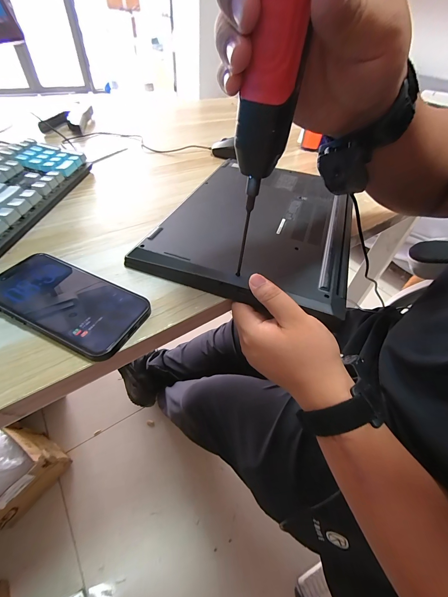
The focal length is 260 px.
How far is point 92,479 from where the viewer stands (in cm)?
72.1

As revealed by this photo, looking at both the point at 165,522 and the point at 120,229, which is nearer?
the point at 120,229

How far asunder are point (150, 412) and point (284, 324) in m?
0.786

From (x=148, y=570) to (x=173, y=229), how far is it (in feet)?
2.644

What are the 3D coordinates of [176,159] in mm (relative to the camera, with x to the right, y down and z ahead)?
(-96, -279, 523)

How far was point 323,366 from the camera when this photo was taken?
21.6 cm

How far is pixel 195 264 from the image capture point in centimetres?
27.3

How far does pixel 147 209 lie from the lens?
1.259 ft

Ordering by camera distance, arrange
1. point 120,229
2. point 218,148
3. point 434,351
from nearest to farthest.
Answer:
point 434,351, point 120,229, point 218,148

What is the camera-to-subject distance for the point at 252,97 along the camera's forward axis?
15.3 centimetres

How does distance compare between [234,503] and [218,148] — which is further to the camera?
[234,503]

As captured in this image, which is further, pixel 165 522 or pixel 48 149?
pixel 165 522

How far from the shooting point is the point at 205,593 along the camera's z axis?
0.581 m

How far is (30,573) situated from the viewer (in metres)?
0.571

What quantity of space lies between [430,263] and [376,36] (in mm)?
438

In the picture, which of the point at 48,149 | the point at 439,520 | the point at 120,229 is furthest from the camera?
the point at 48,149

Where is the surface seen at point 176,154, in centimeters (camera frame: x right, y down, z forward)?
(-9.7, -29.4, 53.4)

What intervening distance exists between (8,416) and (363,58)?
0.330 m

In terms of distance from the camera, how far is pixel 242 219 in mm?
330

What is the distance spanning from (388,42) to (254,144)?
0.280 ft

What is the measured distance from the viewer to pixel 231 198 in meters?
0.368

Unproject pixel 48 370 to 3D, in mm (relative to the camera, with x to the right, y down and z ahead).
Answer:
(-141, 58, 203)

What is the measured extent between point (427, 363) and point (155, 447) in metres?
0.785
